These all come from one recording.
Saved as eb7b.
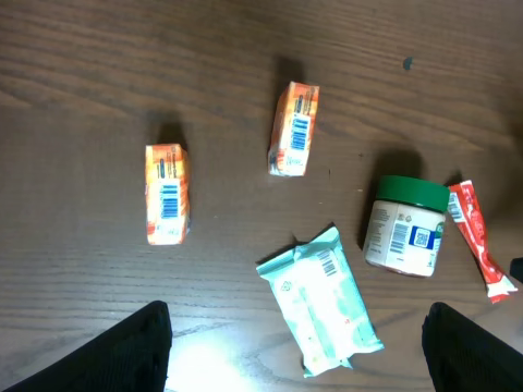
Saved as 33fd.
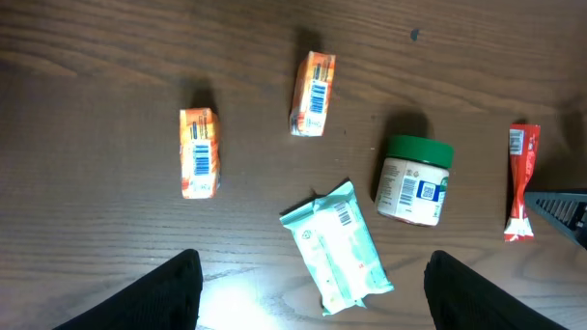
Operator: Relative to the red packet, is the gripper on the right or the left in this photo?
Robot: left
